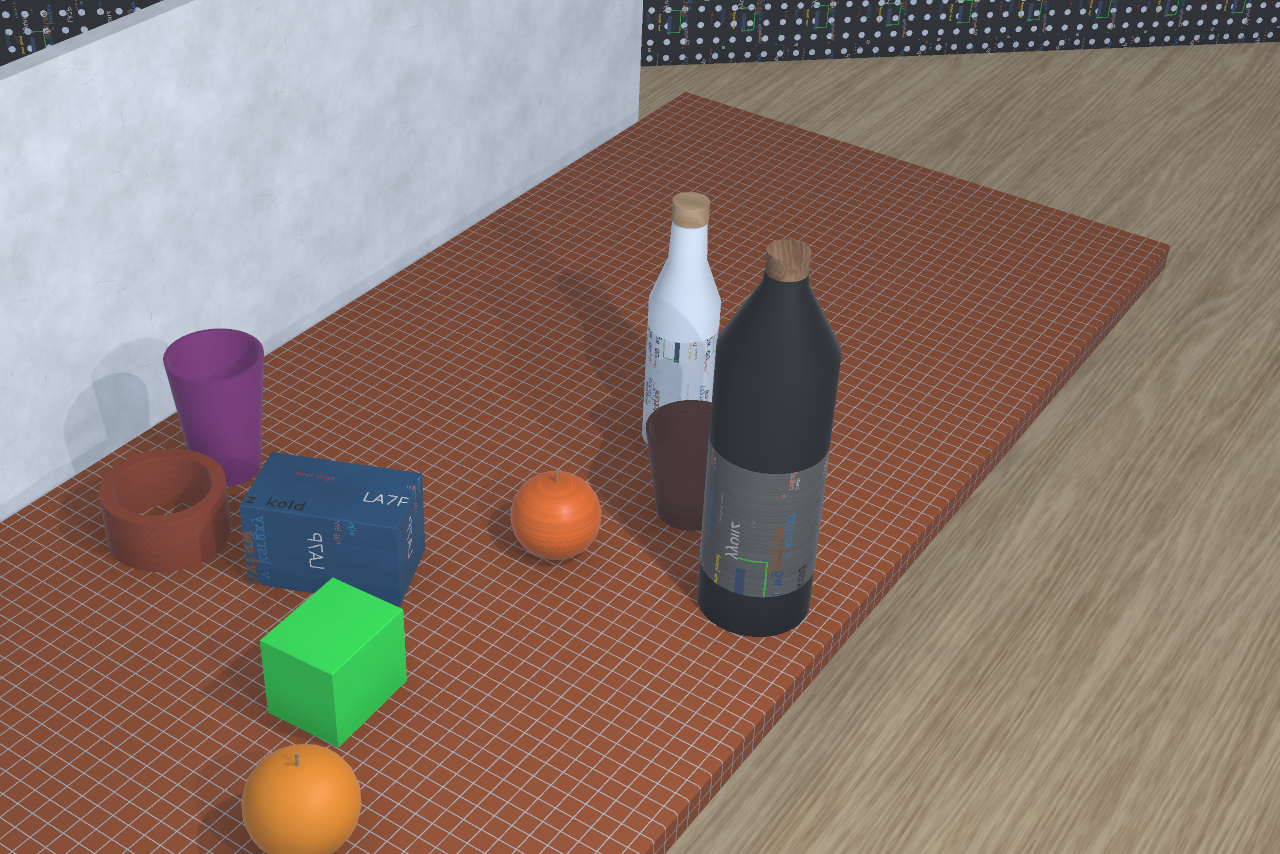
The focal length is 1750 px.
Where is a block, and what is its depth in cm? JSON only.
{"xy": [334, 661], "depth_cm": 118.4}
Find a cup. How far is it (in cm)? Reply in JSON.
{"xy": [676, 469], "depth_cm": 138.0}
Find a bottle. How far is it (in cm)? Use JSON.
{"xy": [768, 452], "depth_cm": 122.3}
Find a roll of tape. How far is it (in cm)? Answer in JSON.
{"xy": [169, 532], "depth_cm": 133.7}
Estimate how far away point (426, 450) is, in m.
1.50
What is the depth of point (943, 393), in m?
1.60
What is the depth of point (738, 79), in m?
3.63
